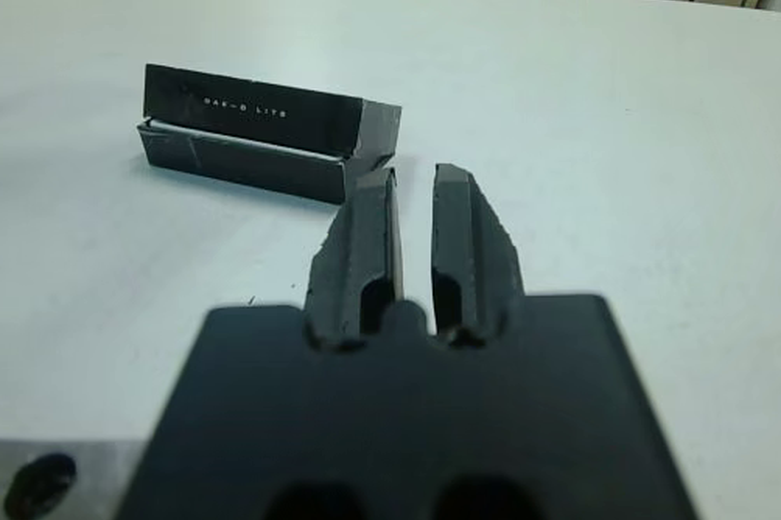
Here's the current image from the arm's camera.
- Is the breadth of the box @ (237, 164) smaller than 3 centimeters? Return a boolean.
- False
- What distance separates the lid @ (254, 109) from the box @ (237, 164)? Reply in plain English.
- approx 2.7 centimeters
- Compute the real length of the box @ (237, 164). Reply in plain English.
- around 12.4 centimeters
